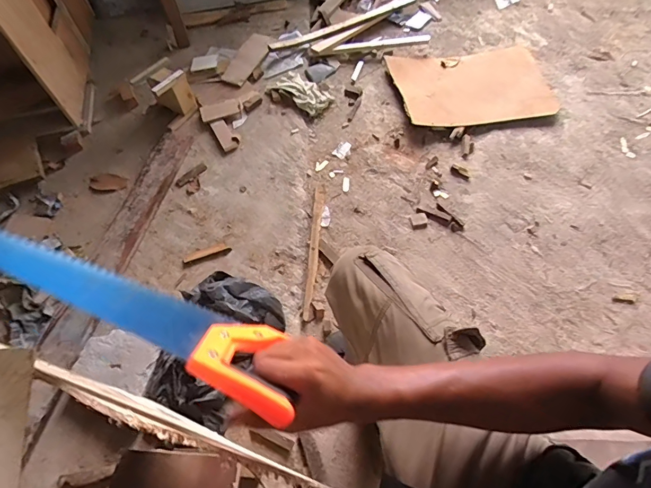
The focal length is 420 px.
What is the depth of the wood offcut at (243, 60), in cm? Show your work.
Endpoints: (265, 35), (229, 84)
Actual size ~ 23.0 cm
Apparent size = sqrt((265 - 229)**2 + (84 - 35)**2) = 61 px
Depth = focal length * actual size / apparent size = 420 * 23.0 / 61 = 158.4 cm
